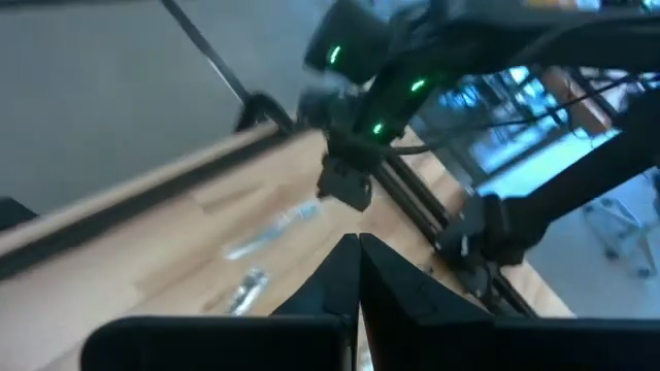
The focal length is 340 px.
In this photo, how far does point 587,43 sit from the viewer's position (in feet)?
0.883

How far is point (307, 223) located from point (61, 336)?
0.312 m

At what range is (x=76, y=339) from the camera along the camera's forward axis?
0.331 meters

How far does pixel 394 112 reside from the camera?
1.084ft

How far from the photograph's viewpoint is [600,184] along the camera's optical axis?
0.398 m

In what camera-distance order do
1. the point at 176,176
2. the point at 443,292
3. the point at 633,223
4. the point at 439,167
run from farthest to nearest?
1. the point at 633,223
2. the point at 439,167
3. the point at 176,176
4. the point at 443,292

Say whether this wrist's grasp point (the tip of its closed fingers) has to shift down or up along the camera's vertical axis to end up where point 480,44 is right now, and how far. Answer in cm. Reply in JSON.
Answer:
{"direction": "up", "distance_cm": 13.6}

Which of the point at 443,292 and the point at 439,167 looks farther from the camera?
the point at 439,167

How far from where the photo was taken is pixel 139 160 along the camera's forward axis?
1323 millimetres

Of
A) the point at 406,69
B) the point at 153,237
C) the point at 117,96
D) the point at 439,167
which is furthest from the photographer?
the point at 117,96

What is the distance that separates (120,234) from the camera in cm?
39.3

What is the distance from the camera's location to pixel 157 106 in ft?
4.838

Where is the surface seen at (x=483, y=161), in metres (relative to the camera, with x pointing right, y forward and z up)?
(1.011, 2.230, 0.185)

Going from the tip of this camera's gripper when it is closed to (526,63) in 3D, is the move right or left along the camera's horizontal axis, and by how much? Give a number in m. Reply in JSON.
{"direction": "right", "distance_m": 0.157}

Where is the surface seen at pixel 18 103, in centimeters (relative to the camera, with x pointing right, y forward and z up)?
(-116.1, 122.3, 31.6)

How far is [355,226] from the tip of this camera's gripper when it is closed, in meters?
0.447

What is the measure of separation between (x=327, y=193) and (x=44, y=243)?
30.2cm

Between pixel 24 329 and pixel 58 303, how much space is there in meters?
0.031

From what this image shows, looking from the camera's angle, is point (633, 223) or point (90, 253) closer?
point (90, 253)

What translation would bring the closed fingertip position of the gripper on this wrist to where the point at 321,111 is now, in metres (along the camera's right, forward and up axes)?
(-0.021, 0.238, 0.099)

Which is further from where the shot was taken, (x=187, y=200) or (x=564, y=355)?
(x=187, y=200)

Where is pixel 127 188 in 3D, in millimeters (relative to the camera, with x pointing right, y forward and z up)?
(-253, 409, 1)

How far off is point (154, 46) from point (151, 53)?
4.9cm

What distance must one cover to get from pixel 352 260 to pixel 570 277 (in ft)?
8.905

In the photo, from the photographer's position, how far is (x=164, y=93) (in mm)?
1523

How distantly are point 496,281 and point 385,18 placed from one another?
50.8cm

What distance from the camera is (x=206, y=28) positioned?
1.843m
